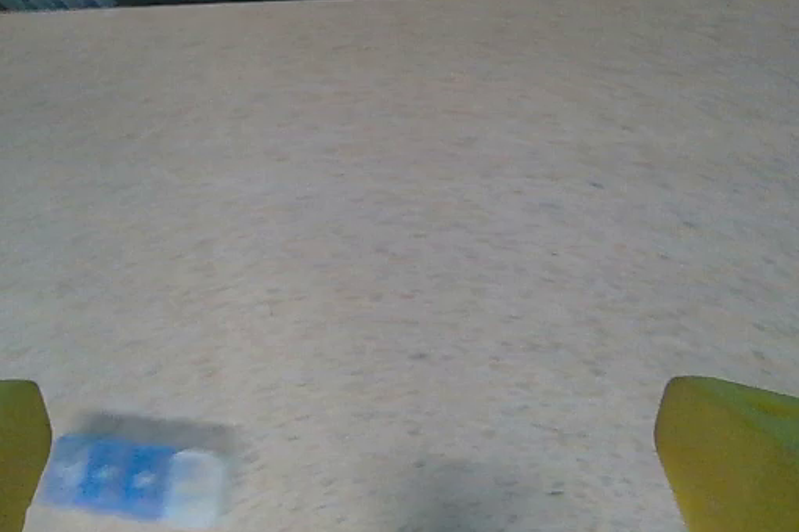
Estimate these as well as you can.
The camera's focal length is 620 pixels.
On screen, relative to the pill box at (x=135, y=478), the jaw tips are higher.
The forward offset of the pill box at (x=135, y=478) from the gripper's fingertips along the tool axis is 0.182 meters.
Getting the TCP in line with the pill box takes 0.126 meters to the left and 0.250 meters down.
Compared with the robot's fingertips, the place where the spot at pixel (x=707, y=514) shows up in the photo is lower.
